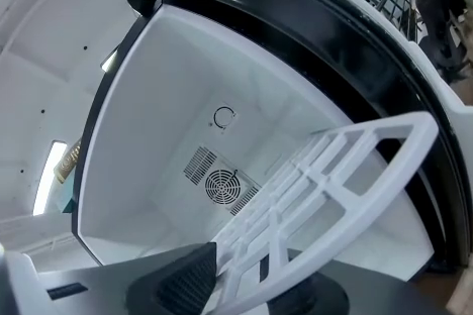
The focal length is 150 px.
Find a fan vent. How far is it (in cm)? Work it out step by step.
Location: (222, 183)
Edge pixels: (205, 187), (240, 187)
Span in the image = 240 - 205 = 35 px
Actual span ≈ 7.9 cm
Depth = focal length × actual span / span in the image = 150 × 7.9 / 35 = 33.9 cm
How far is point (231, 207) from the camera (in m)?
0.341
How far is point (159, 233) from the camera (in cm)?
32.0
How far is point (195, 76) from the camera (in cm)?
20.9
